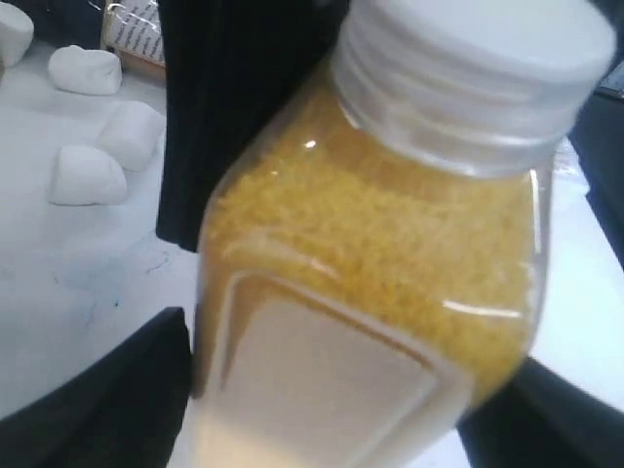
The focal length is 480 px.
(1) Estimate how far from the lens the spot at pixel (78,306) is. Answer in m.
Solution: 0.186 m
(2) What's the distance from my viewpoint to the spot at pixel (145,204) in m?
Solution: 0.219 m
(3) distance from camera to the spot at pixel (115,226) in m?
Solution: 0.208 m
(4) Find the depth of the spot at pixel (88,209). Answer in m.
Solution: 0.208 m
(5) How far is the spot at pixel (141,186) from where the picture was taken in m?
Solution: 0.224 m
(6) depth of the spot at pixel (588,315)
Answer in m.
Solution: 0.263 m
(7) Let me know the depth of the spot at pixel (180,376). Answer in m.
Solution: 0.109 m
(8) Find the real distance, not the image one, between the spot at pixel (115,226) and the spot at pixel (88,209). Answer in m.
Solution: 0.014 m
